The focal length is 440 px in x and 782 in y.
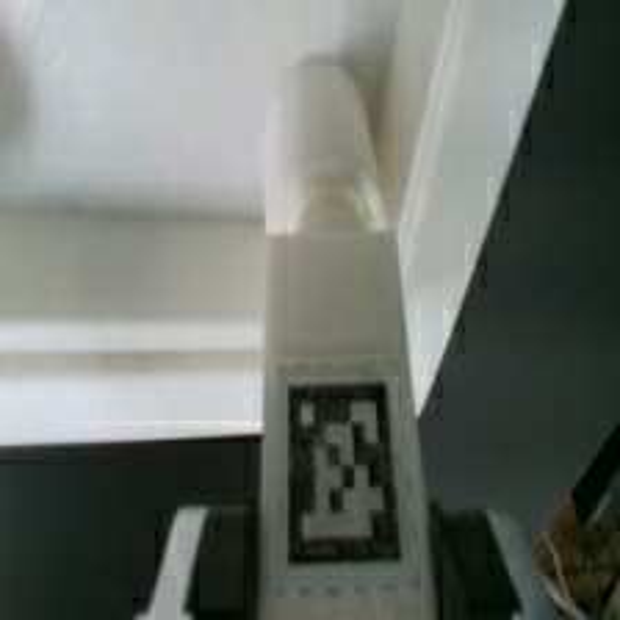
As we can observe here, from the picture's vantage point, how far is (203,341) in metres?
0.13

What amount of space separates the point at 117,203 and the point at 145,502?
11.5 cm

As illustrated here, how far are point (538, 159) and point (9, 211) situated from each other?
17.2cm

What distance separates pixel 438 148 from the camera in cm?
10.9

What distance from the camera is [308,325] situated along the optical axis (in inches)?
3.16

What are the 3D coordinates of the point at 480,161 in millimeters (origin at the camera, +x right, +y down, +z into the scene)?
(43, -21, 113)

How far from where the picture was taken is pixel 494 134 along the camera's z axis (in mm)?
109

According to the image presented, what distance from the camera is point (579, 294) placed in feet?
0.62

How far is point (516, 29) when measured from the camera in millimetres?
97

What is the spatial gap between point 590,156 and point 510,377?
2.93 inches

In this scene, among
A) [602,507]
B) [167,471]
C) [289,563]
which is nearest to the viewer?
[289,563]

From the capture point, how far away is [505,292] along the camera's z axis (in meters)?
0.18

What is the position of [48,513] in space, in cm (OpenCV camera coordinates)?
(-13.1, 5.8, 21.5)

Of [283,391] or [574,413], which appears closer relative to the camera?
[283,391]

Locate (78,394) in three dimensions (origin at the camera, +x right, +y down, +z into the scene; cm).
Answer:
(-7.1, 1.5, 13.2)

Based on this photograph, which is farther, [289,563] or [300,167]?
[300,167]

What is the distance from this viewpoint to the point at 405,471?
74 millimetres

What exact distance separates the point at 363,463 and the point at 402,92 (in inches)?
2.60

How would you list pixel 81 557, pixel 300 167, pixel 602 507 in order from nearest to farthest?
pixel 300 167
pixel 81 557
pixel 602 507

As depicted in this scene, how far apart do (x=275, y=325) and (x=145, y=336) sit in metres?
0.06

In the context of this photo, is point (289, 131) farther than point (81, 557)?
No

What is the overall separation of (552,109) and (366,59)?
0.07 metres

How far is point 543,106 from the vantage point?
0.14 m
